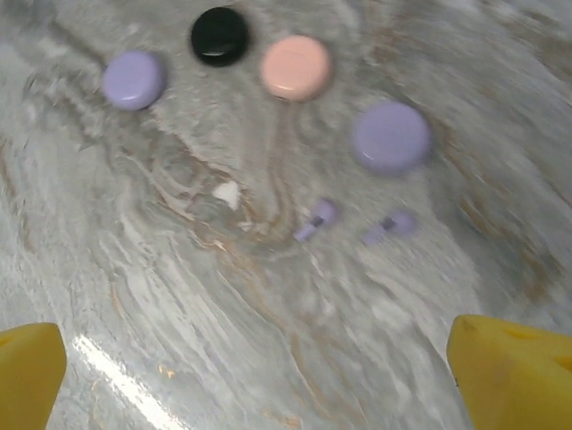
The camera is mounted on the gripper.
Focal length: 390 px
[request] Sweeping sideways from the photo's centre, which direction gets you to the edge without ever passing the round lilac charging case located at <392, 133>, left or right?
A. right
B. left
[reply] B. left
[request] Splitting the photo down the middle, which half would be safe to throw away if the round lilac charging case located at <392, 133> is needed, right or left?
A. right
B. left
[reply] B. left
